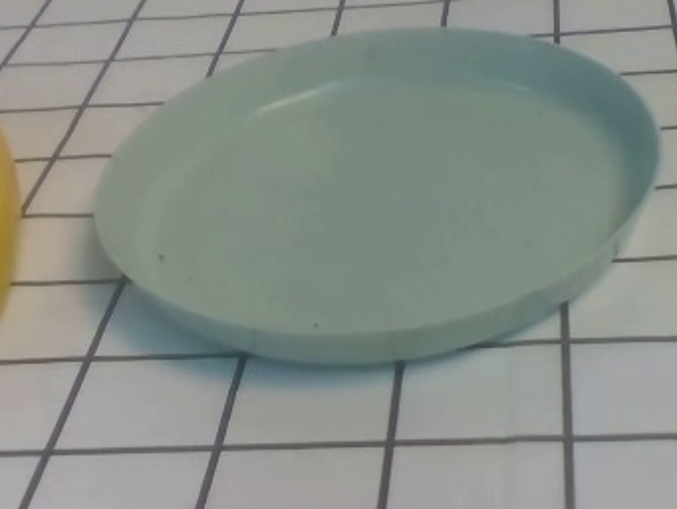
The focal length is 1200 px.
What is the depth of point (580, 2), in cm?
53.2
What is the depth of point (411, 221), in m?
0.40
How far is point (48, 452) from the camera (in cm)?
33.9
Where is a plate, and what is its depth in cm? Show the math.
Position in the image: (382, 193)
Endpoints: (96, 223), (655, 170)
Span in the image = √((655 − 96)² + (223 − 170)²) = 562 px
Actual span ≈ 18.4 cm
Distance = focal length × actual span ÷ span in the image = 1200 × 18.4 ÷ 562 = 39.3 cm
